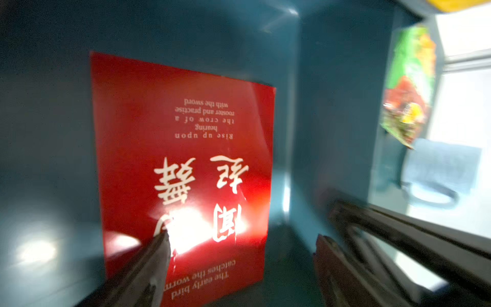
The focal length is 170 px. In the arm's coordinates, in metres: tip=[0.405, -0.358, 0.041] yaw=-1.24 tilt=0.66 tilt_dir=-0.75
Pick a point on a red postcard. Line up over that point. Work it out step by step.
Red postcard: at (185, 125)
Spot straight below the gripper: (223, 225)
Error right in the image ≈ -0.021 m
Error up in the image ≈ 0.062 m
Image right, in the arm's axes = (cos(yaw), sin(yaw)) = (cos(-1.24), sin(-1.24)) = (0.325, -0.946)
Image up, in the arm's axes = (-sin(yaw), cos(yaw)) = (0.946, 0.325)
Move = error right × image right + error up × image up = -0.021 × (0.325, -0.946) + 0.062 × (0.946, 0.325) = (0.052, 0.040) m
Target = tip + move = (0.405, -0.358) + (0.052, 0.040) = (0.457, -0.318) m
Distance to move = √(0.052² + 0.040²) = 0.066 m
Already lined up (within 0.02 m)? 0.066 ≥ 0.02, so no
